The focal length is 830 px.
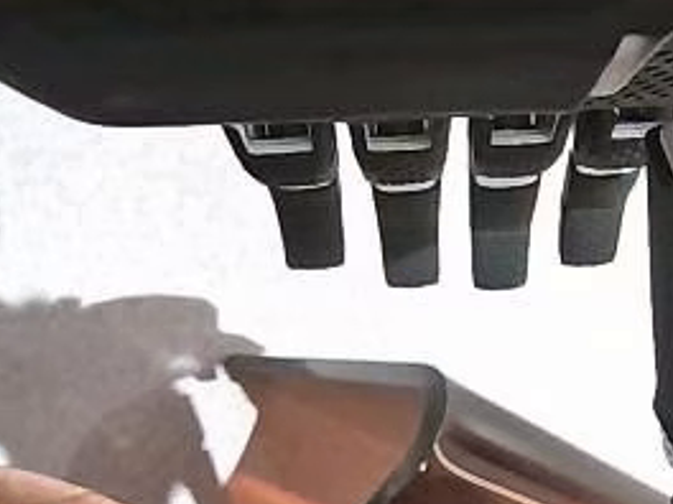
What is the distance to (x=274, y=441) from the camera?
23.53 inches

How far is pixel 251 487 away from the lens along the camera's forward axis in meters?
0.583

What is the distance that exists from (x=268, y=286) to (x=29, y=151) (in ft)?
0.600

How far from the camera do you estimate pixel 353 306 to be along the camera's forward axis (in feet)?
2.131

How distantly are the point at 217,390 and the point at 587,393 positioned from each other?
32.3 centimetres

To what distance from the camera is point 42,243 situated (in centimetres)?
58.7

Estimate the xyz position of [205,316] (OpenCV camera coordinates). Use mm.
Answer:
(-92, 48, 610)

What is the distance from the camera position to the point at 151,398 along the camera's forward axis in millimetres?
581

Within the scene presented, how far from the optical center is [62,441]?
1.821 ft

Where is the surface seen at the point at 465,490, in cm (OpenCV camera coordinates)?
(4.3, 7.9, 26.5)

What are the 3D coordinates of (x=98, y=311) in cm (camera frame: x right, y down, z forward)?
(-15.9, 4.2, 58.6)

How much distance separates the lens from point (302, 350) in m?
0.627

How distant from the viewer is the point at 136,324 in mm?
592

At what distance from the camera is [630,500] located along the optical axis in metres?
0.280
